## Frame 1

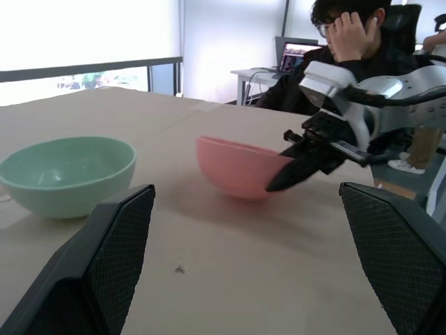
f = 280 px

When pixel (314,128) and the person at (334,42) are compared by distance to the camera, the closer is pixel (314,128).
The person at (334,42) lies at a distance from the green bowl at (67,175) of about 753 mm.
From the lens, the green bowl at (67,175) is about 343 mm away.
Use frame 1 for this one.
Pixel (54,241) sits 259 mm from the camera.
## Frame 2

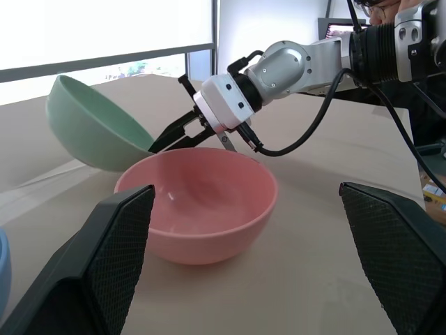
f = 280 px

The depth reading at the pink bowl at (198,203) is 293 mm.
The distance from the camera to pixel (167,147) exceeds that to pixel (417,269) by 256 mm.
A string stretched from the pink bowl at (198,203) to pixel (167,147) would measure 78 mm.
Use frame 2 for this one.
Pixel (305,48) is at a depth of 294 mm.
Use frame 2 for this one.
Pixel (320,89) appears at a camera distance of 309 mm.
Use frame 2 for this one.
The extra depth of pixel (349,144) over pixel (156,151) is 110 mm.
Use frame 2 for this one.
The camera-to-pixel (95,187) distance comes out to 326 mm.
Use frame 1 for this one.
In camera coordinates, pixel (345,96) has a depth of 265 mm.
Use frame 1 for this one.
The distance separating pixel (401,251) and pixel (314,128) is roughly 241 mm.
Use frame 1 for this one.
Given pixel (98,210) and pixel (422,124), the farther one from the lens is pixel (422,124).
